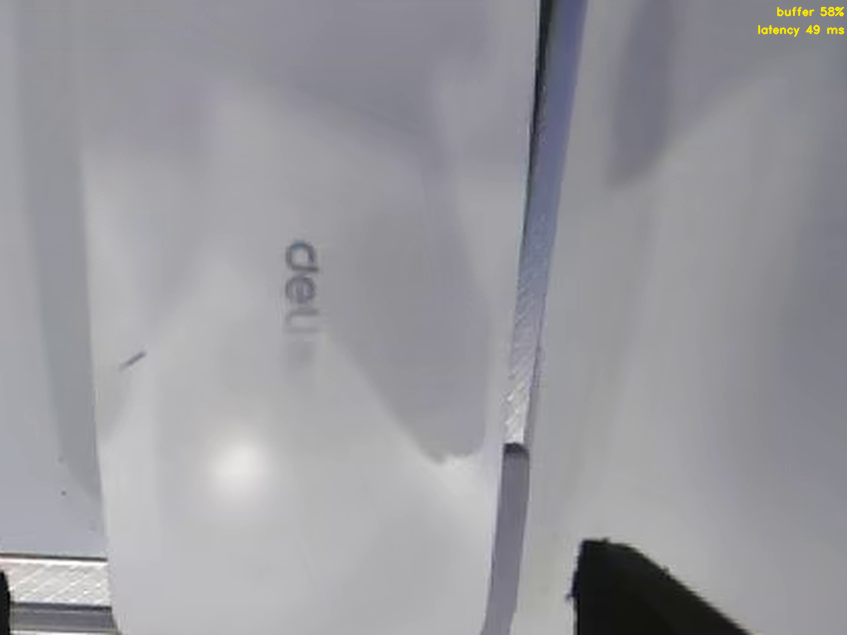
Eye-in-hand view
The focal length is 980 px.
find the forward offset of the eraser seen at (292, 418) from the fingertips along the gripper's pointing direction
0.047 m.
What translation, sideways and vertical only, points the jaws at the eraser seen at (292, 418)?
0.002 m to the right / 0.003 m up.
